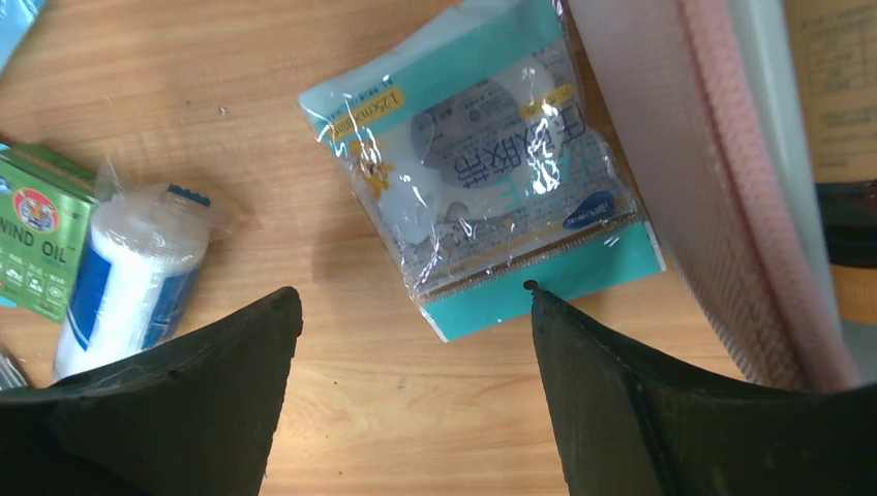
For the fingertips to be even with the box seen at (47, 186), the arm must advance 2.1 cm.
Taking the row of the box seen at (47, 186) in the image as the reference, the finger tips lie below it.
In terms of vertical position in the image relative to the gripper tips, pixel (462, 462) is further down.
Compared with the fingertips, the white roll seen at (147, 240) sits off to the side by 8.0 cm to the left.
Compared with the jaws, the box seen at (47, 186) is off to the left.
